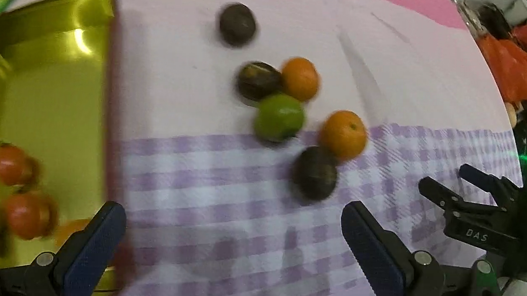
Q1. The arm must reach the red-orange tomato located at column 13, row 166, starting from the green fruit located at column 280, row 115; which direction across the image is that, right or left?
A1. left

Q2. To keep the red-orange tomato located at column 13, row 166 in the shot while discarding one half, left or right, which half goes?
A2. right

